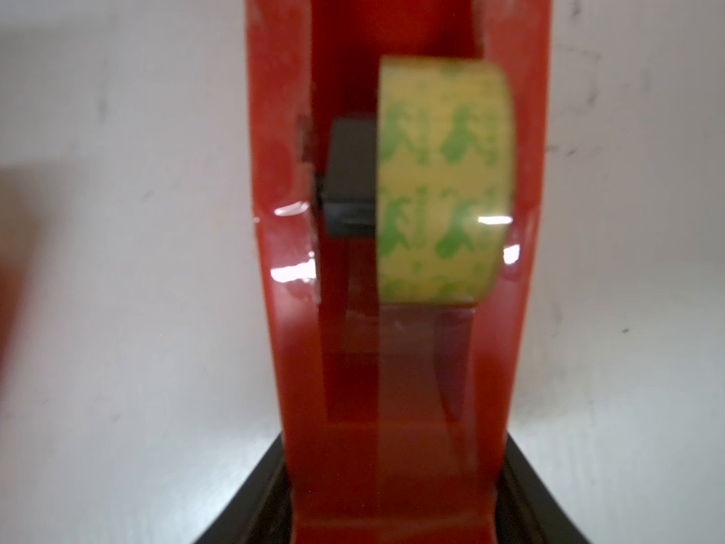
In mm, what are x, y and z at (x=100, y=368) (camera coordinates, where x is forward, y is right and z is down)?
(121, -94, 33)

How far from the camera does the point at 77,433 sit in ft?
0.398

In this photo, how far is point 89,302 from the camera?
120mm

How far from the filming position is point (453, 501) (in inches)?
2.58

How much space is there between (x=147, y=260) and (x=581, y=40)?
0.603 ft

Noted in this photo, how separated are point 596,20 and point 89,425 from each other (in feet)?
0.788

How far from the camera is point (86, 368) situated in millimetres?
121

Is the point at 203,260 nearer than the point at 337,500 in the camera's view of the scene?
No

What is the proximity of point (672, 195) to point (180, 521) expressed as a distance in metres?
0.222

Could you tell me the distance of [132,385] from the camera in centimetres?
12.0

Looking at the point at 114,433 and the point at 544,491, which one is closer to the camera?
the point at 544,491

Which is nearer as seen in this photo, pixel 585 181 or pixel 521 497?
pixel 521 497

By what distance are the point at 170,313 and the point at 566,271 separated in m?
0.151

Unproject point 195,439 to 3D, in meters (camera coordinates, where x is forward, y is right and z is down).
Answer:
(0.120, -0.061, 0.058)

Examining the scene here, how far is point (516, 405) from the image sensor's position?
0.115m

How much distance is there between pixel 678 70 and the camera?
10.9 cm

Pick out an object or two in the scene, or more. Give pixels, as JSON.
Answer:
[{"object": "tape dispenser", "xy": [282, 141]}, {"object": "printed tape", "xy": [443, 180]}]

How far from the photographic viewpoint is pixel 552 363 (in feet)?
0.371
